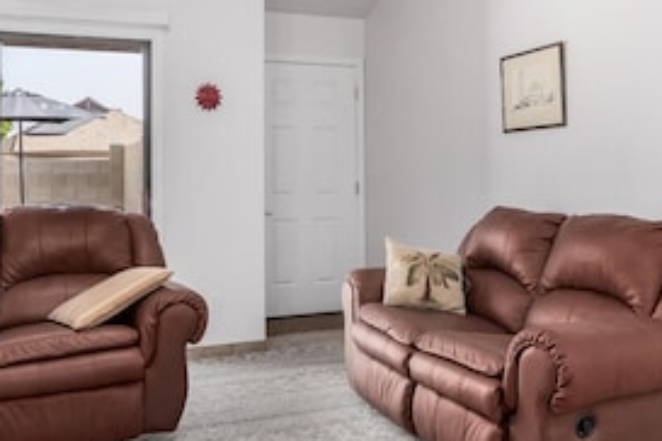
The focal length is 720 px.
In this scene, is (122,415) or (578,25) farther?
(578,25)

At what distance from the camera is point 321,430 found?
333 cm

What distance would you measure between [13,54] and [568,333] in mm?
3558

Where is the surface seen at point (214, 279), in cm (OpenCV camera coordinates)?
(-75, 37, 471)

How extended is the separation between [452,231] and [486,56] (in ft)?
3.85

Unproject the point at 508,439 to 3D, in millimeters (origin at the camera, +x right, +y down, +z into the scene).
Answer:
(605, 738, 2487)

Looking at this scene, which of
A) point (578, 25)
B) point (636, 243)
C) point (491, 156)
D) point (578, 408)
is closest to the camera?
point (578, 408)

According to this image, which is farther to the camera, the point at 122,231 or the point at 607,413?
the point at 122,231

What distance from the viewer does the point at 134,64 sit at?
4.54 meters

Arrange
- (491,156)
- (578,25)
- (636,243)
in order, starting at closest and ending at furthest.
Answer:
(636,243) < (578,25) < (491,156)

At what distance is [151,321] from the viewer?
3.10 m

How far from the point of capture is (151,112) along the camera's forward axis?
4.53 metres

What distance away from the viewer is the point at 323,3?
5.54 metres

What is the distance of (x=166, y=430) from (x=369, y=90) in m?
3.46

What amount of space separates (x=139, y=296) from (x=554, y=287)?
1.82 meters

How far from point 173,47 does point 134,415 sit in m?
2.40

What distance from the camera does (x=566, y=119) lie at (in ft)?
12.3

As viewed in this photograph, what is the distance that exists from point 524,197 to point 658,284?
146 cm

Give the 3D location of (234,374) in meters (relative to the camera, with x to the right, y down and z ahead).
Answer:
(-0.56, 0.88, 4.26)

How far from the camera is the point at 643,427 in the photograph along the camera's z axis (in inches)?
98.3

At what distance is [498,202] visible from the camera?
4362 millimetres

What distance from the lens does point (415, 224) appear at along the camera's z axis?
5.21 metres

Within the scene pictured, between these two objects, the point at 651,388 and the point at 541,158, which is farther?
the point at 541,158
